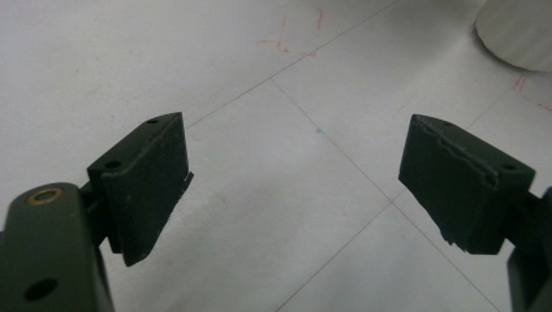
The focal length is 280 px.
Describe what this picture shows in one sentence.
A robot gripper's two dark fingers are seen over a pale surface marked with thin dark lines and a few reddish marks, with part of a whitish rounded object in the top right corner.

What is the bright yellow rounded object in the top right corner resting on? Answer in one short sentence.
The rounded object there is whitish, not bright yellow, and it rests on a pale, lined surface.

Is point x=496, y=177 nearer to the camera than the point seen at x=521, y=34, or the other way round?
point x=496, y=177

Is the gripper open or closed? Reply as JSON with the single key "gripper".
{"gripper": "open"}

